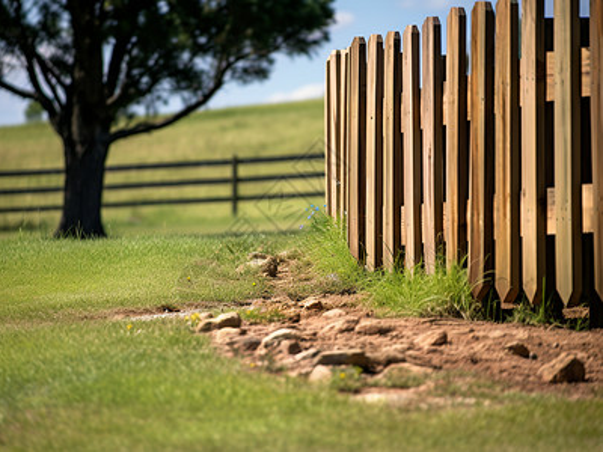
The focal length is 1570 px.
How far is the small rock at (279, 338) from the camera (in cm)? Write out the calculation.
Edge pixels: (262, 342), (300, 333)
True size ≈ 23.4 cm
Apparent size = √((300 − 262)² + (342 − 333)²) = 39 px
Depth = focal length × true size / apparent size = 1570 × 23.4 / 39 = 942.0 cm
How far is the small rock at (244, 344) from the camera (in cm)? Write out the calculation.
Edge pixels: (232, 344), (260, 343)
True size ≈ 17.1 cm
Apparent size = √((260 − 232)² + (344 − 343)²) = 28 px
Depth = focal length × true size / apparent size = 1570 × 17.1 / 28 = 958.8 cm
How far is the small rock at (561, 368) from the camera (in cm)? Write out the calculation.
Edge pixels: (537, 371), (586, 369)
True size ≈ 26.7 cm
Apparent size = √((586 − 537)² + (371 − 369)²) = 49 px
Depth = focal length × true size / apparent size = 1570 × 26.7 / 49 = 855.5 cm
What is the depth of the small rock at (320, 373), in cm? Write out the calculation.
Edge pixels: (309, 374), (332, 374)
True size ≈ 12.3 cm
Apparent size = 332 − 309 = 23 px
Depth = focal length × true size / apparent size = 1570 × 12.3 / 23 = 839.6 cm
